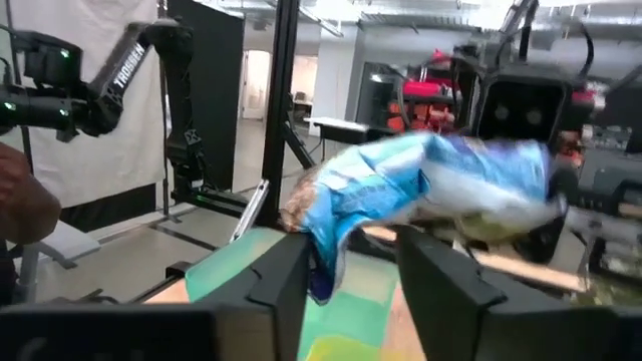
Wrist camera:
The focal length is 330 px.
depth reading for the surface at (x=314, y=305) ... 48.5 centimeters.
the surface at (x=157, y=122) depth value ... 244.6 centimeters.
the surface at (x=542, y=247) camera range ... 17.3 centimeters.
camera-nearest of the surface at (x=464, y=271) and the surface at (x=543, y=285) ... The surface at (x=464, y=271).
